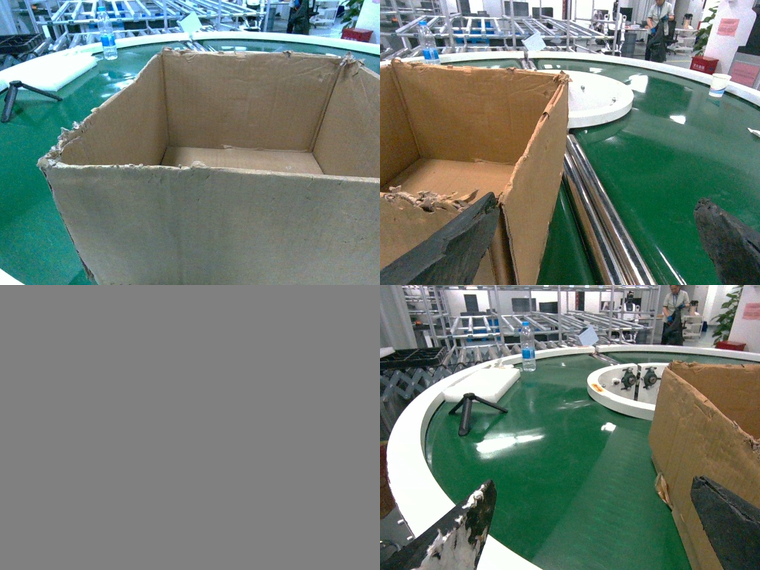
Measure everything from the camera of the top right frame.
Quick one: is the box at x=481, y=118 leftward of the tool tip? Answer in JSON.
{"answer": true}
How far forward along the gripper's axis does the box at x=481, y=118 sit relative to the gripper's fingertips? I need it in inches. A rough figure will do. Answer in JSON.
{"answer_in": 13}
